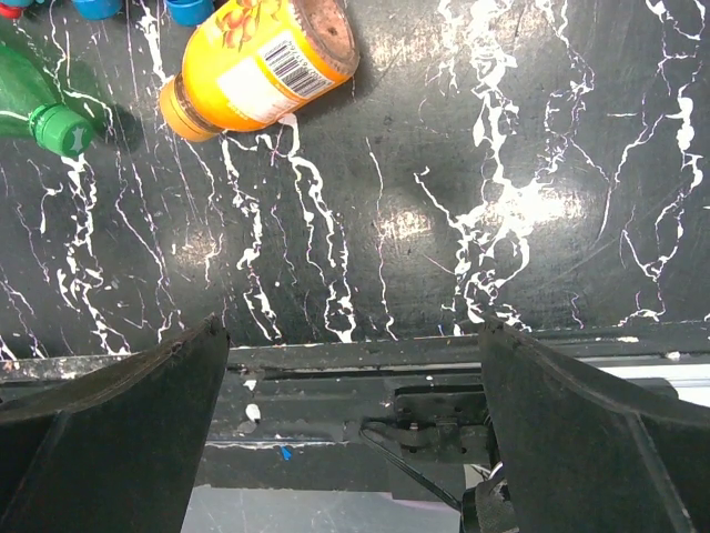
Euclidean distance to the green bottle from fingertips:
268 mm
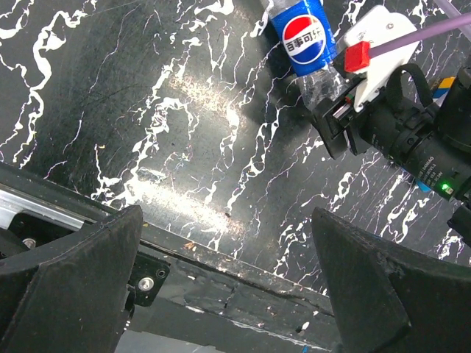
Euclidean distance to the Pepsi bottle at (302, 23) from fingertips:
281 mm
